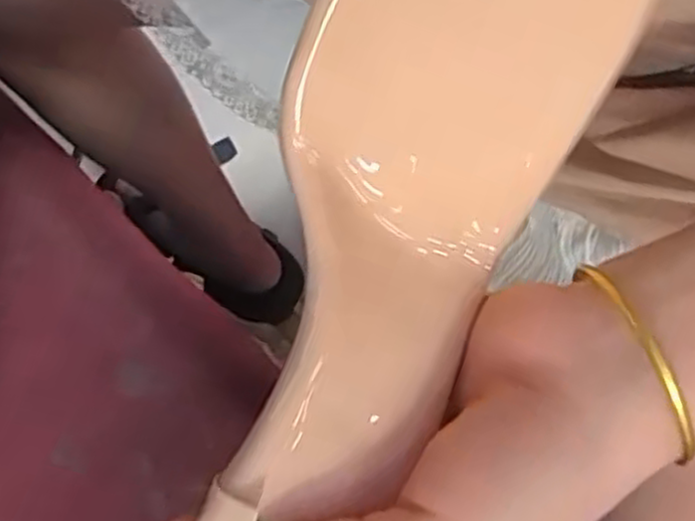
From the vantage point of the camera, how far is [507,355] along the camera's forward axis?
198mm

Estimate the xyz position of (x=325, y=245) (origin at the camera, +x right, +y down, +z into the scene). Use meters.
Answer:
(-0.005, -0.004, 0.197)

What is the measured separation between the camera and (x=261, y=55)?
47.7 cm

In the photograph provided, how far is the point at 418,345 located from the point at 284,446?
45 millimetres

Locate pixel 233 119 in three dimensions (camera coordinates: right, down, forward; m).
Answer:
(-0.146, -0.188, 1.018)

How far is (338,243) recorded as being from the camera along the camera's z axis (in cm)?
19.7

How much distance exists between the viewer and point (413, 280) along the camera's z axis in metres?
0.21

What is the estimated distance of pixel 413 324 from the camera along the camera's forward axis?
8.04 inches

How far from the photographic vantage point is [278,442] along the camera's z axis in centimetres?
18.2

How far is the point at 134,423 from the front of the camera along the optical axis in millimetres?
304

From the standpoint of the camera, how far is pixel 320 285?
0.639 feet

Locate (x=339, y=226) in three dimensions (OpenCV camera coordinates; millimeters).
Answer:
(-1, -9, 198)

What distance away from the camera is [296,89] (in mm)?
196
